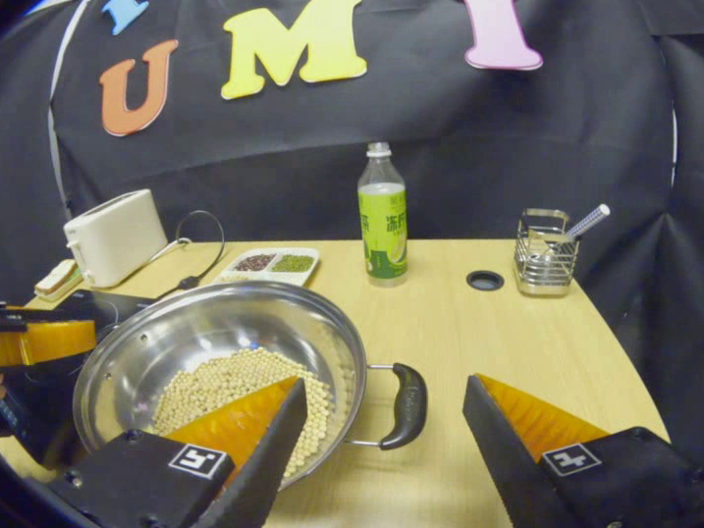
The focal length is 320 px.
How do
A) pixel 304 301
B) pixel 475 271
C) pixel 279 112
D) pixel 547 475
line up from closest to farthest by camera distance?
pixel 547 475
pixel 304 301
pixel 475 271
pixel 279 112

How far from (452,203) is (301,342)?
1.666 feet

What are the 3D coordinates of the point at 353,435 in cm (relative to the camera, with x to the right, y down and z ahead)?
(-0.2, 16.6, 23.4)

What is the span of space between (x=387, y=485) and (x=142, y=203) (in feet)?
2.411

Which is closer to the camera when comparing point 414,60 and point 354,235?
point 414,60

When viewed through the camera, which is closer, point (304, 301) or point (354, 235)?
point (304, 301)

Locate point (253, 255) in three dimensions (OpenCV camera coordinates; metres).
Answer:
(-0.185, -0.017, 0.574)

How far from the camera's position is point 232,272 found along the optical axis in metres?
0.518

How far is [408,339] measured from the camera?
34.4 cm

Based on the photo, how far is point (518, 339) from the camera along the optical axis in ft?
1.021

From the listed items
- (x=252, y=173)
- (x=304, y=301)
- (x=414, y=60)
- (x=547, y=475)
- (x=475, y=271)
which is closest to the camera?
(x=547, y=475)

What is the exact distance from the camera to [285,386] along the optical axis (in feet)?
0.446

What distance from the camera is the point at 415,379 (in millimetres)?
205

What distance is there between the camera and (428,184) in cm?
65.4

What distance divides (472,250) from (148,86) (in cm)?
96.0

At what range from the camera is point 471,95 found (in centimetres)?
53.6

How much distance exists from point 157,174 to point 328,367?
809 millimetres

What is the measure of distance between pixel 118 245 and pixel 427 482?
679 millimetres

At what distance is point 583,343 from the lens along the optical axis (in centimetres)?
27.8

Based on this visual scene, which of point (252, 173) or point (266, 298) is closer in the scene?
point (266, 298)

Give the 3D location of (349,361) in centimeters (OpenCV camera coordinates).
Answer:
(-0.3, 9.1, 25.0)

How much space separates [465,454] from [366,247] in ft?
1.050

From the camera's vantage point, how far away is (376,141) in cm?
63.1
